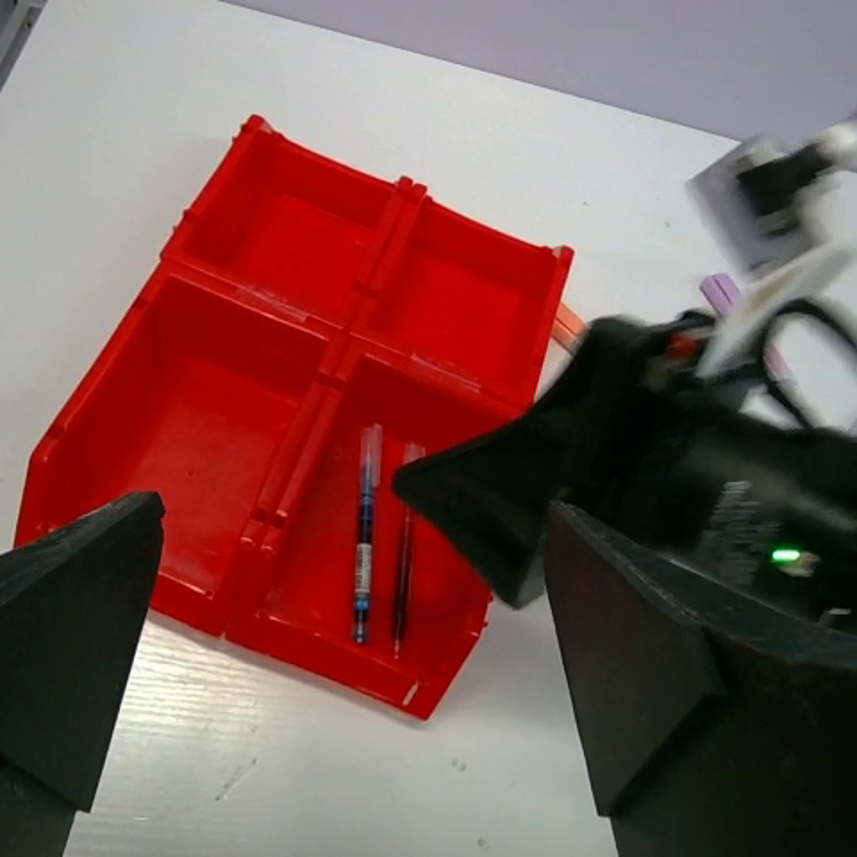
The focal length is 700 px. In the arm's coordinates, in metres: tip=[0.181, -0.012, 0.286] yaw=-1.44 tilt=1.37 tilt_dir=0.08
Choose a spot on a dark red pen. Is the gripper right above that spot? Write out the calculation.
Dark red pen: at (407, 550)
Where the gripper would land: (250, 688)
Error right in the picture ≈ 0.090 m
Error up in the picture ≈ 0.084 m
Picture right, in the arm's axes = (cos(yaw), sin(yaw)) = (cos(-1.44), sin(-1.44)) = (0.130, -0.991)
Picture up, in the arm's axes = (-sin(yaw), cos(yaw)) = (0.991, 0.130)
Move = error right × picture right + error up × picture up = 0.090 × (0.130, -0.991) + 0.084 × (0.991, 0.130) = (0.095, -0.078) m
Target = tip + move = (0.181, -0.012) + (0.095, -0.078) = (0.276, -0.090) m
Length of the move = √(0.095² + (-0.078)²) = 0.123 m
Lined up (within 0.02 m)? 0.123 ≥ 0.02, so no
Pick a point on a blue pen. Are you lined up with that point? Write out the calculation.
Blue pen: at (365, 534)
Where the gripper would land: (250, 688)
Error right in the picture ≈ 0.061 m
Error up in the picture ≈ 0.092 m
Picture right, in the arm's axes = (cos(yaw), sin(yaw)) = (cos(-1.44), sin(-1.44)) = (0.130, -0.991)
Picture up, in the arm's axes = (-sin(yaw), cos(yaw)) = (0.991, 0.130)
Move = error right × picture right + error up × picture up = 0.061 × (0.130, -0.991) + 0.092 × (0.991, 0.130) = (0.099, -0.048) m
Target = tip + move = (0.181, -0.012) + (0.099, -0.048) = (0.280, -0.060) m
Length of the move = √(0.099² + (-0.048)²) = 0.110 m
Lined up (within 0.02 m)? 0.110 ≥ 0.02, so no
